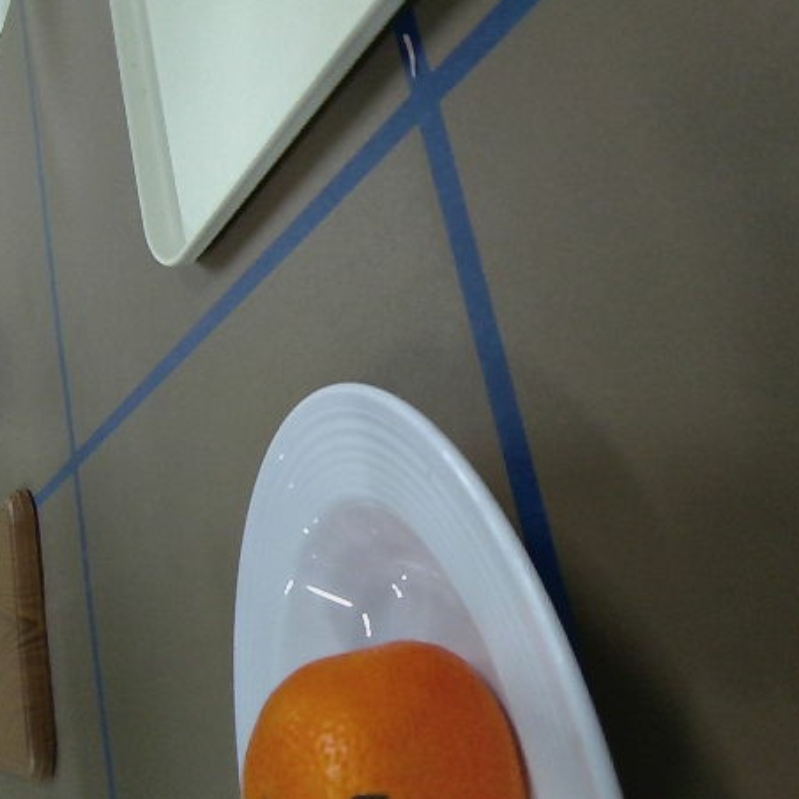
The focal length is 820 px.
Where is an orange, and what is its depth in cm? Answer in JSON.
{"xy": [396, 723], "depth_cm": 17.0}
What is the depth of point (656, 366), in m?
0.188
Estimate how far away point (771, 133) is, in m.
0.165
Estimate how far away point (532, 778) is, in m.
0.163
